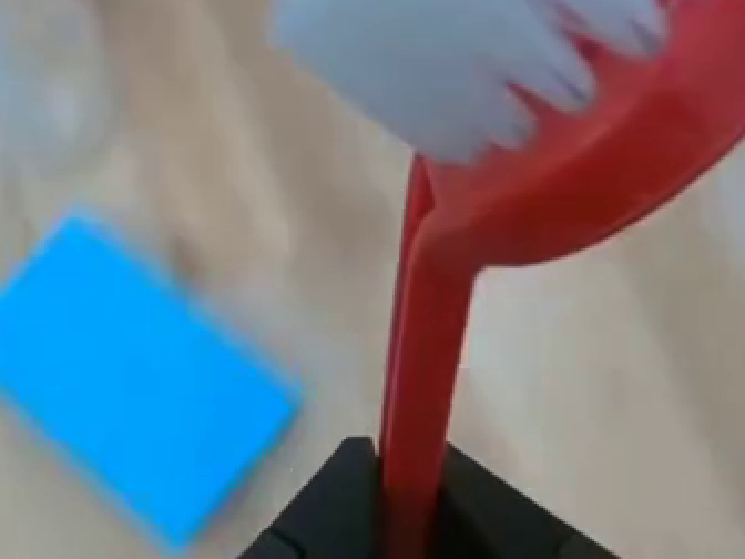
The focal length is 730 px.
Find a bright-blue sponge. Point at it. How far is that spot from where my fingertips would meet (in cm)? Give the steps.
Where the fingertips would meet: at (399, 466), depth ~ 10.9 cm
Bright-blue sponge: at (147, 393), depth ~ 25.6 cm
Ahead = object depth - fingertip depth = 25.6 - 10.9 = 14.7 cm
Right of the fingertips ~ -7.5 cm
Down from the fingertips ~ -0.1 cm
Total distance = sqrt(ahead**2 + right**2 + down**2) = sqrt(14.7**2 + (-7.5)**2 + (-0.1)**2) = 16.5 cm
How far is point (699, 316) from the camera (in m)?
0.279
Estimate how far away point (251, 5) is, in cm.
30.5
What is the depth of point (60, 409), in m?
0.255
